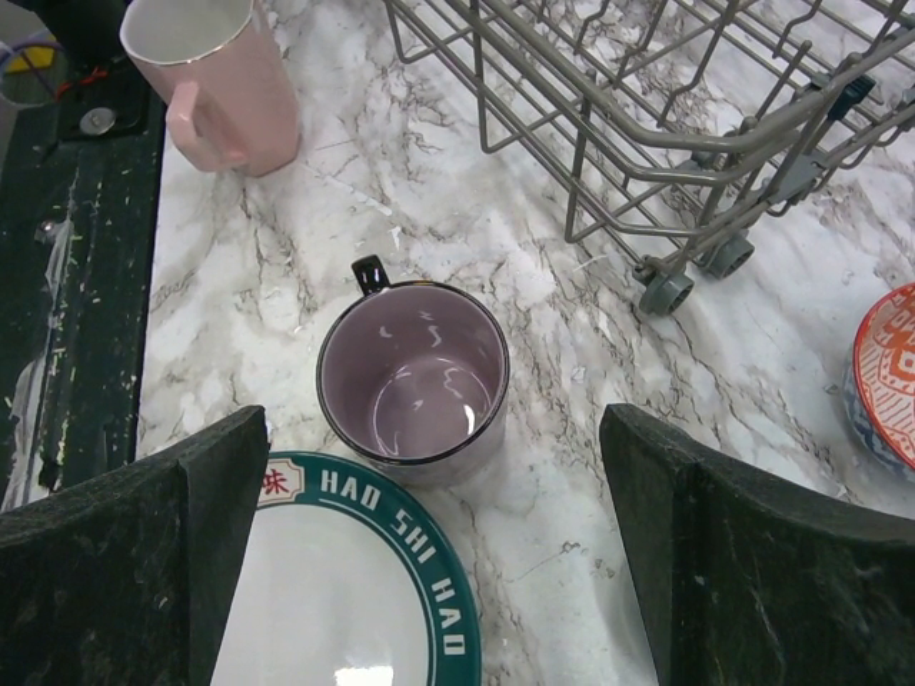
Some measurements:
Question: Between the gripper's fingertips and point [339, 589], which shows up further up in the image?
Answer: the gripper's fingertips

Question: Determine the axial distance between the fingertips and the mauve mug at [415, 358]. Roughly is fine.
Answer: 13 cm

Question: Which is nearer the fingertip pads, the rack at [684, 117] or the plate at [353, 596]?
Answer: the plate

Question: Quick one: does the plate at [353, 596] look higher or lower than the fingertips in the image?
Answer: lower

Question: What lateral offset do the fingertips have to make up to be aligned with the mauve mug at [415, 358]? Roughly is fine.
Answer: left: 2 cm

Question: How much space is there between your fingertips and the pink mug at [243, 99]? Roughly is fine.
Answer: 29 cm

